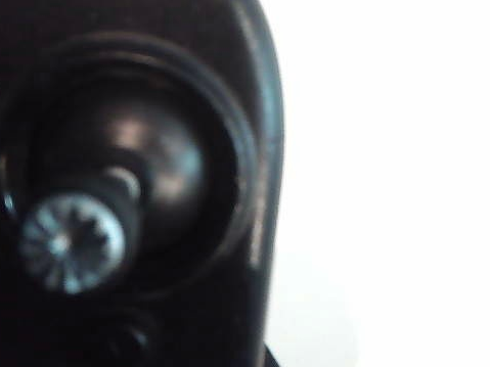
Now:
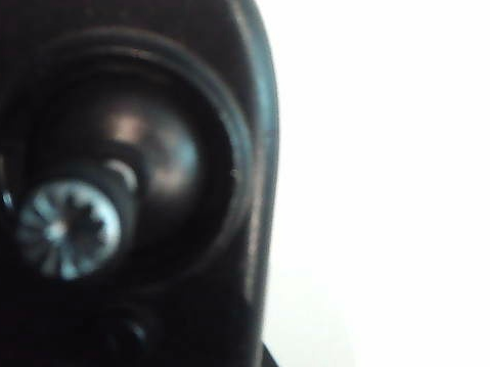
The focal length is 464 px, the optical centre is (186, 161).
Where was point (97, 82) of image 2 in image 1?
moved
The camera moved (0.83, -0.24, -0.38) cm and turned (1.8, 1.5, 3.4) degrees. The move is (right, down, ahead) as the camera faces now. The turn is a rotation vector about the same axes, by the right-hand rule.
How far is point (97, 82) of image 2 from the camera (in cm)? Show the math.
Match in image 1: it moved, so can't triangulate
Depth by eye ≈ 6.2 cm
